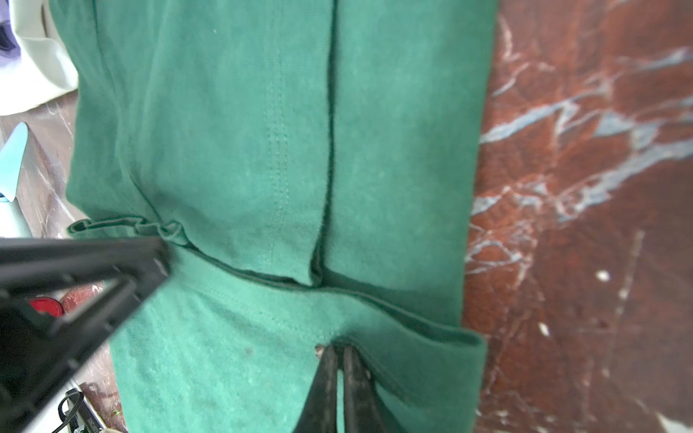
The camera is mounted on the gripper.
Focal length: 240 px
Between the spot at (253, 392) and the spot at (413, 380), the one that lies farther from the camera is the spot at (253, 392).
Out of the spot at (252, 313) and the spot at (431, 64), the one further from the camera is the spot at (252, 313).
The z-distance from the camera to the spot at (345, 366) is 8.1 cm.
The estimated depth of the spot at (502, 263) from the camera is 6.9 cm.
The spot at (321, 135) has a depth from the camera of 7.9 cm.
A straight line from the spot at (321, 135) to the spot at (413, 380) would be 7.9 cm long.
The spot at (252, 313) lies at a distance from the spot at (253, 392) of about 3.9 cm.
